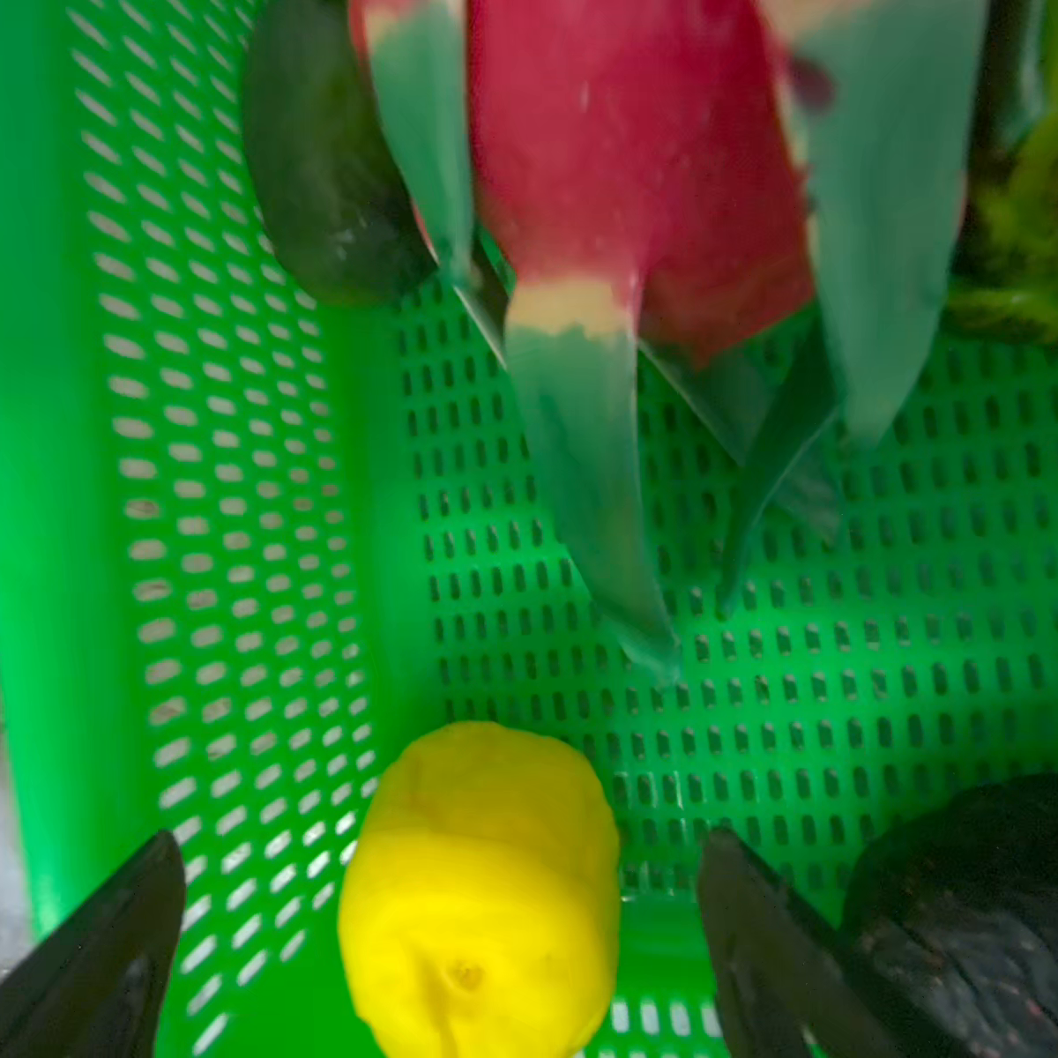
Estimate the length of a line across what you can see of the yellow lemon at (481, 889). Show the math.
Real size ≈ 6.1 cm
Edges: (341, 889), (618, 889)
Size in pixels = 618 - 341 = 277 px
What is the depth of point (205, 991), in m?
0.117
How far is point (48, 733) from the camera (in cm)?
9.7
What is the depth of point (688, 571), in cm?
16.1
